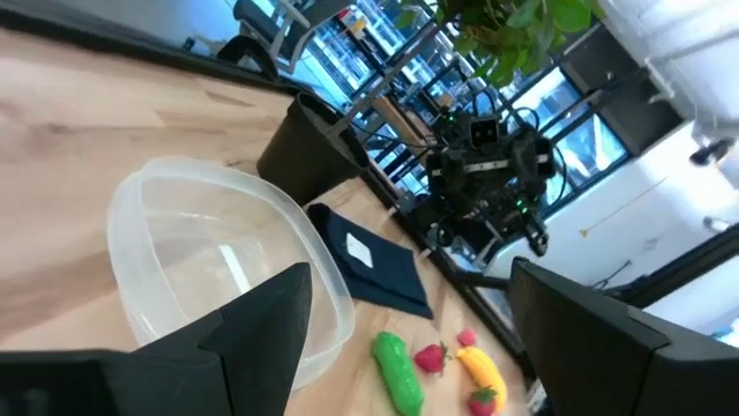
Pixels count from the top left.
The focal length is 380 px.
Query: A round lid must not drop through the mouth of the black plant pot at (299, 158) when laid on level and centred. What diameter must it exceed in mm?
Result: 113 millimeters
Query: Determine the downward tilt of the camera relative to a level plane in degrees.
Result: 19°
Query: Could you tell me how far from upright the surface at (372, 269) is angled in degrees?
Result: 89°
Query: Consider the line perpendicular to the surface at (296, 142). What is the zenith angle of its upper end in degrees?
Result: 77°
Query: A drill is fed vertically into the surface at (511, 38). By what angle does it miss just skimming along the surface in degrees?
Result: 57°
